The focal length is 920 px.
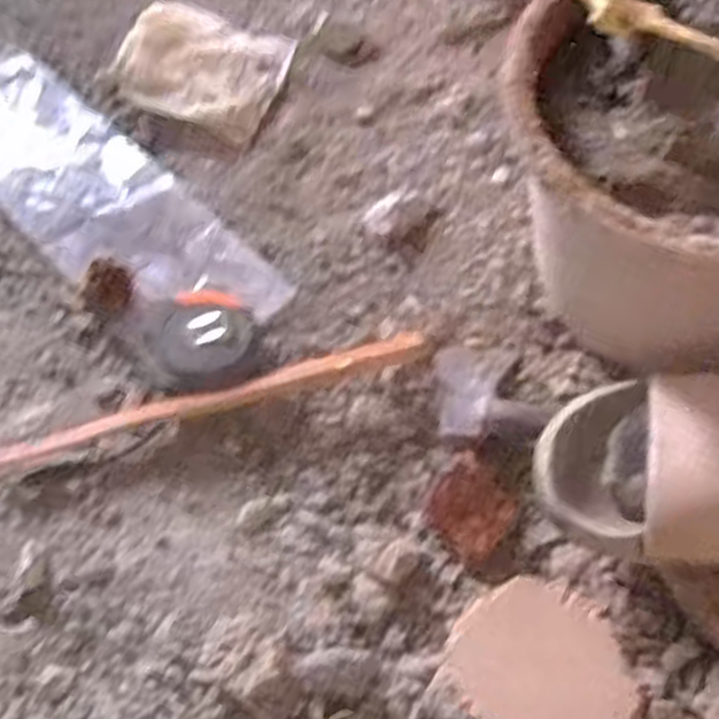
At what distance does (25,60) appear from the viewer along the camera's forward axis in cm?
74.2

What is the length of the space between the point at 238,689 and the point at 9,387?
0.805 ft

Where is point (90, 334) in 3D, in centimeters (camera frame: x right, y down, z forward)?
(-18.1, -1.7, 61.6)

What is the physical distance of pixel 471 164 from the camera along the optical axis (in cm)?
70.3

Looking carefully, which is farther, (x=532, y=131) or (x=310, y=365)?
(x=310, y=365)

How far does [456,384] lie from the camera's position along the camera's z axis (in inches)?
23.58

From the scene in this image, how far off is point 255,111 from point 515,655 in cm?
45.4

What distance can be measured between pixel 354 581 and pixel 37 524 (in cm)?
18.8

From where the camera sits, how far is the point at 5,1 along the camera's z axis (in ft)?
2.561

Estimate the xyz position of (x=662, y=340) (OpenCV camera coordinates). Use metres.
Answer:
(0.189, -0.012, 0.574)

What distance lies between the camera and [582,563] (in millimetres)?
553

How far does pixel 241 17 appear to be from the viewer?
79.1 cm

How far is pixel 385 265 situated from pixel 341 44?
23.3cm

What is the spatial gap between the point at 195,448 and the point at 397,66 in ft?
1.249

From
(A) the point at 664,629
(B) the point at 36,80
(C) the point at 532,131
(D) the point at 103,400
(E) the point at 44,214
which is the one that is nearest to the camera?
(C) the point at 532,131

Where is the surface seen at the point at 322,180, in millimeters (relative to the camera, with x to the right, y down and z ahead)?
(-29, -139, 712)

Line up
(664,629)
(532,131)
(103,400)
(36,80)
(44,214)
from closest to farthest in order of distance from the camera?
(532,131), (664,629), (103,400), (44,214), (36,80)

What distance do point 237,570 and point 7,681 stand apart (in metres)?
0.133

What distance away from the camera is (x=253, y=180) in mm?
704

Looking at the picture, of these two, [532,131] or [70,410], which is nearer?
[532,131]

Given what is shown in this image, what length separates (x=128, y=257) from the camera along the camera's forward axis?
2.148 ft

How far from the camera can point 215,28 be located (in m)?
0.758

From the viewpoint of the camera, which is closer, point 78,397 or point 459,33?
point 78,397
